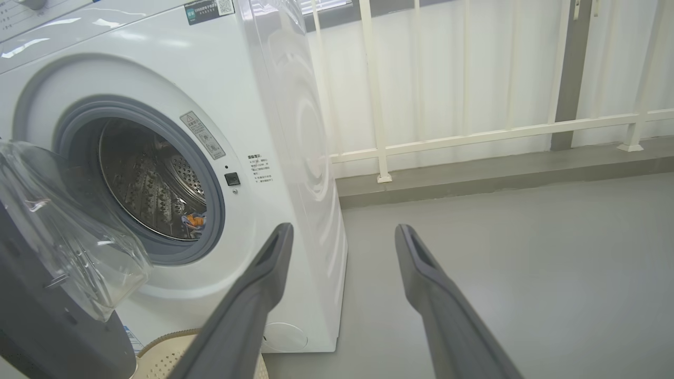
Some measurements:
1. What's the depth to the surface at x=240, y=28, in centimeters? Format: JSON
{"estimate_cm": 32.4}
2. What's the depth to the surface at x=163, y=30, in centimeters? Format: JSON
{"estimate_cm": 33.1}
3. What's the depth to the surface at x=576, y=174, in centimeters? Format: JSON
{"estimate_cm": 108.6}
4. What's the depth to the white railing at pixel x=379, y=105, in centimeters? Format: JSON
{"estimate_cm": 122.0}
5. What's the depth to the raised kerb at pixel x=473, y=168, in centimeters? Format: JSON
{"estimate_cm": 128.3}
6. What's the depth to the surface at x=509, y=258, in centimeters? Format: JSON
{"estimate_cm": 78.7}
